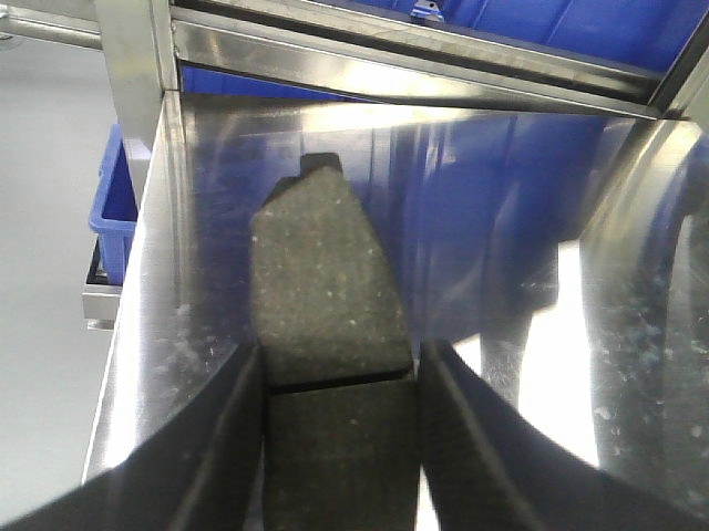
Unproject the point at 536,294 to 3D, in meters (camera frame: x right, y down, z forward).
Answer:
(0.154, 0.042, 0.435)

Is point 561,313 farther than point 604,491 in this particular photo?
Yes

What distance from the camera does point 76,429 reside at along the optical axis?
1.092m

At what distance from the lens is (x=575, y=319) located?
0.423m

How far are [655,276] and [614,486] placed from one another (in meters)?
0.465

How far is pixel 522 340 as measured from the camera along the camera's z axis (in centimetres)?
40.1

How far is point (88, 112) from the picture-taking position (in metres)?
1.776

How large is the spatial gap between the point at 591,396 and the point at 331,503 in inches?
12.74

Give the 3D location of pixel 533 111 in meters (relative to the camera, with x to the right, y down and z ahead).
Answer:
(0.225, -0.154, 0.646)

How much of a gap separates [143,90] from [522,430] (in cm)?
54.2

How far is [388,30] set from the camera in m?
0.584

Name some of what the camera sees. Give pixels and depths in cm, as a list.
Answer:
- steel rail [388,66]: 57.3 cm

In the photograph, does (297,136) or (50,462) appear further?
(50,462)

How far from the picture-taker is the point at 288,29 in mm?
561

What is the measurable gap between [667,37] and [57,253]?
1344 mm

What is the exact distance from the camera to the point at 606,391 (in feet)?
1.254

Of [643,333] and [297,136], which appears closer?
[643,333]

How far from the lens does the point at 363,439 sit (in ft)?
0.358
